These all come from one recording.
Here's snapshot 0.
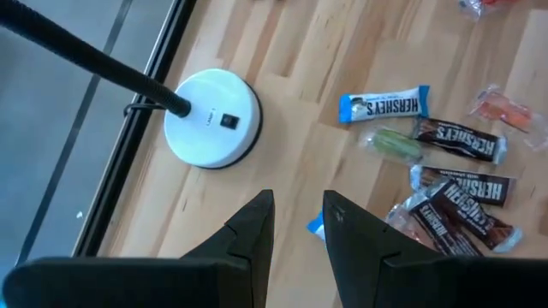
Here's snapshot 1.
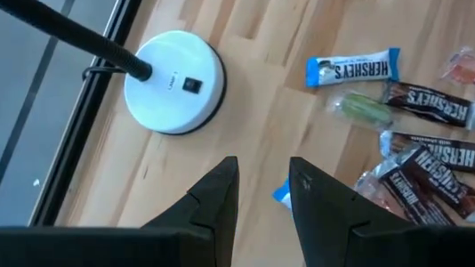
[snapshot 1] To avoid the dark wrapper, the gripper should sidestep left.
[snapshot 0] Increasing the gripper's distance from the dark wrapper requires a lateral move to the left.
